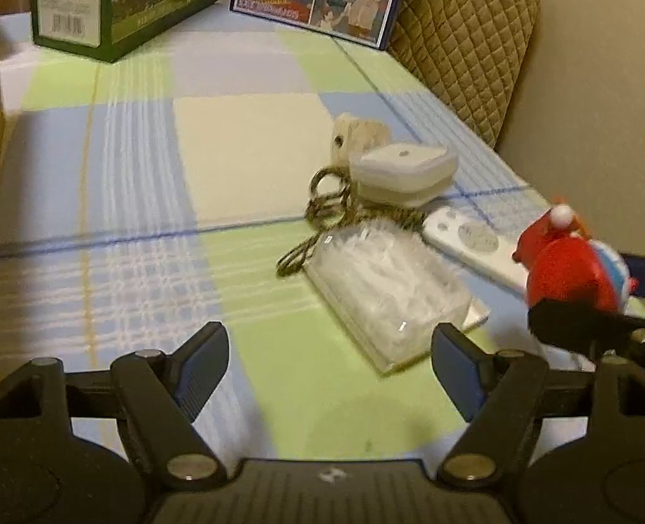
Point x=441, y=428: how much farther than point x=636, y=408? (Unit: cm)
16.0 cm
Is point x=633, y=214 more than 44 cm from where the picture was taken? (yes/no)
yes
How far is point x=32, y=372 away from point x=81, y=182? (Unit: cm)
26.1 cm
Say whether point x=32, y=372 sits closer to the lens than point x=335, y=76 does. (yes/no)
yes
